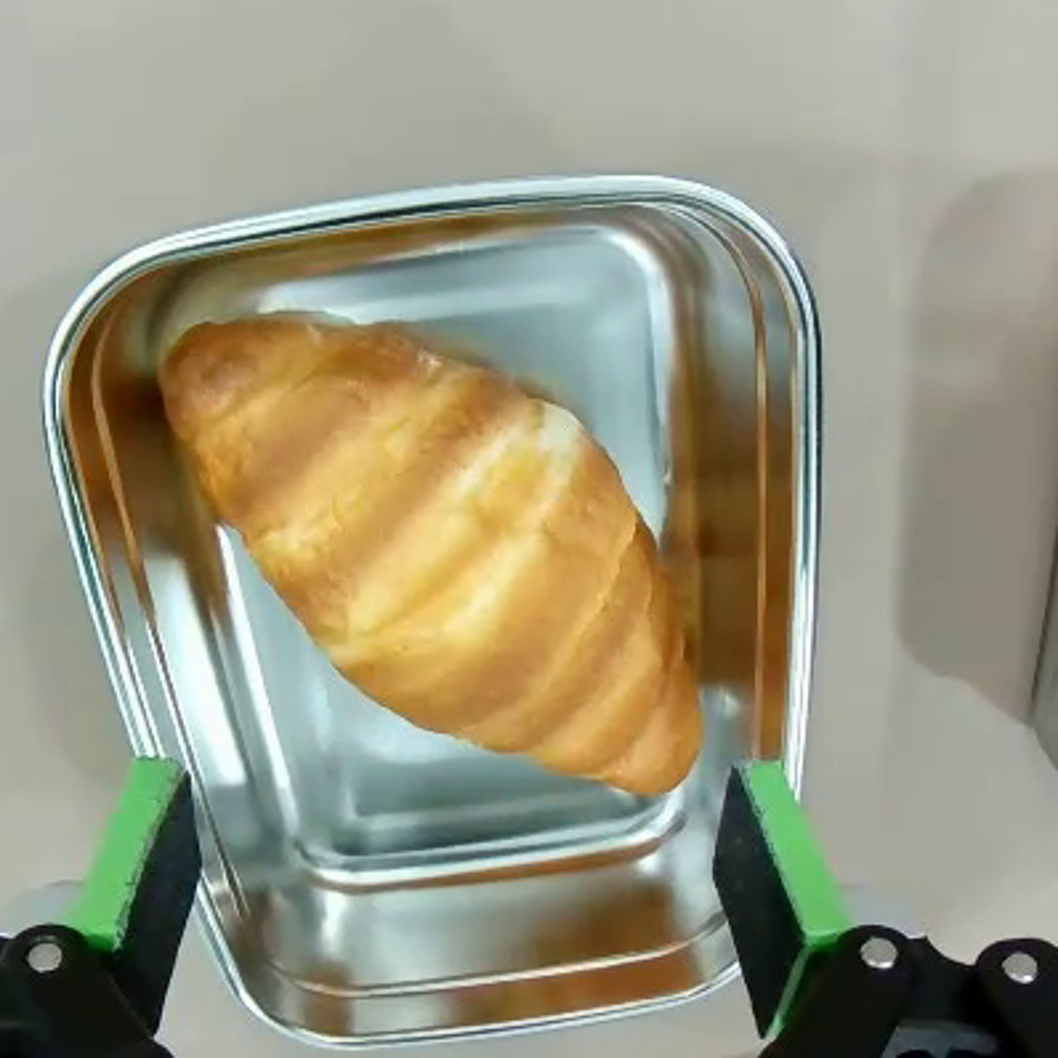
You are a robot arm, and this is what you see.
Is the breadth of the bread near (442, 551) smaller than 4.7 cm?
nope
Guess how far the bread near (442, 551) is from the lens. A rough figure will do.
17 cm
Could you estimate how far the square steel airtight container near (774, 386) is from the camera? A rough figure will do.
16 cm
